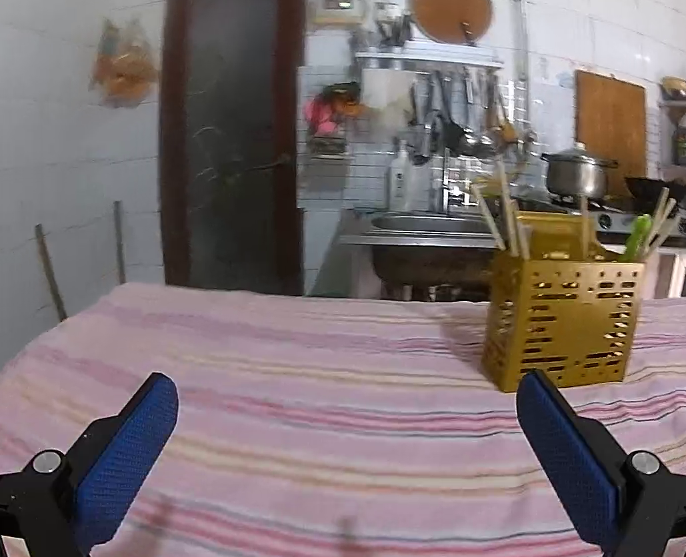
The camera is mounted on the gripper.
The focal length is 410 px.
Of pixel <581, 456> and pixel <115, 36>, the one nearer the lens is pixel <581, 456>.
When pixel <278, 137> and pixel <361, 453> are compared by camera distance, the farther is pixel <278, 137>.
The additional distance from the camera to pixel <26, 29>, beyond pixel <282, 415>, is 562 mm.
